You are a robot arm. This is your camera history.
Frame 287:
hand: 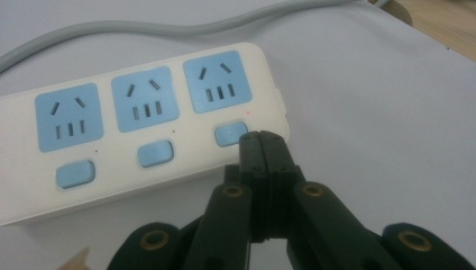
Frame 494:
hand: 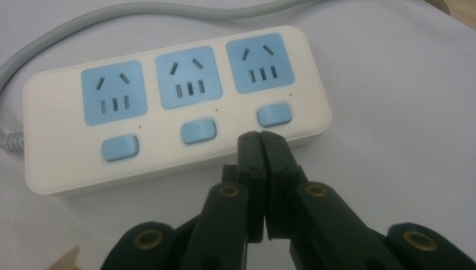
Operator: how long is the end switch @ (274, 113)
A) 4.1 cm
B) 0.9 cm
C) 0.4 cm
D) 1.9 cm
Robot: D) 1.9 cm
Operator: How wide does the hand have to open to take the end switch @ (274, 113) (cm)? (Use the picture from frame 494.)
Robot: 1.1 cm
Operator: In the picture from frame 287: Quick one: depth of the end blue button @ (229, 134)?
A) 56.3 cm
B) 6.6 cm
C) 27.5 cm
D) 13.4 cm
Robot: D) 13.4 cm
